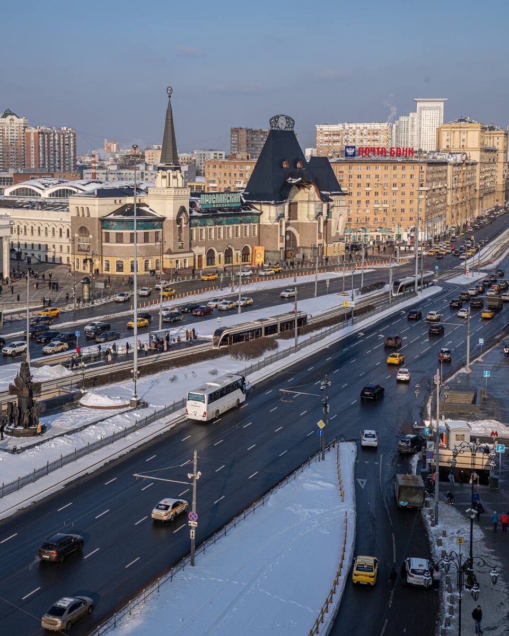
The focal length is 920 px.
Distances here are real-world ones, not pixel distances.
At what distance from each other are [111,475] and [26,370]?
11.1m

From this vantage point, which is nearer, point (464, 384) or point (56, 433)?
point (56, 433)

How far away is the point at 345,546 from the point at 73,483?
51.2ft

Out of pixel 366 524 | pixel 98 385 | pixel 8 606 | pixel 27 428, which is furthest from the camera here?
pixel 98 385

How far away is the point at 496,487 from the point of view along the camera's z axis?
49.4 m

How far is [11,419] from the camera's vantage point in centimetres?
5647

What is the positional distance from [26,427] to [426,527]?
83.8ft

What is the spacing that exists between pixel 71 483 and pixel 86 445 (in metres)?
5.76

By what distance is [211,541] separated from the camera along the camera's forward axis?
1612 inches

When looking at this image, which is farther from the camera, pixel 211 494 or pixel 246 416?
pixel 246 416

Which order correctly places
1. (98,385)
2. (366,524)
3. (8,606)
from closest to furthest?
1. (8,606)
2. (366,524)
3. (98,385)

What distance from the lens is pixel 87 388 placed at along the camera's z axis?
6712 cm

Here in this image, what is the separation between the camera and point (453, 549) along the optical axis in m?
41.0

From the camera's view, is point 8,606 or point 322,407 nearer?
point 8,606

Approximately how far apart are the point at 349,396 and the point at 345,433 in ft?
30.8

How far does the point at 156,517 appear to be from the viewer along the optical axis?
4309cm

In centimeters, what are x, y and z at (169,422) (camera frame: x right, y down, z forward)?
(-552, 676, 5978)

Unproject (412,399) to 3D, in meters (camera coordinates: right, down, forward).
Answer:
(11.56, 5.96, 67.50)

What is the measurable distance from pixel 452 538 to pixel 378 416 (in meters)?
20.9

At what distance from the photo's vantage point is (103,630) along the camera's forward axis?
32.6 metres

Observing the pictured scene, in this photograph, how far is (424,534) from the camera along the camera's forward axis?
140ft

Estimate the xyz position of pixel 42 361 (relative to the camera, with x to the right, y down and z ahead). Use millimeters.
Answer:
(-16974, 3463, 73812)

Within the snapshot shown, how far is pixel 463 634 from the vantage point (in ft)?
109
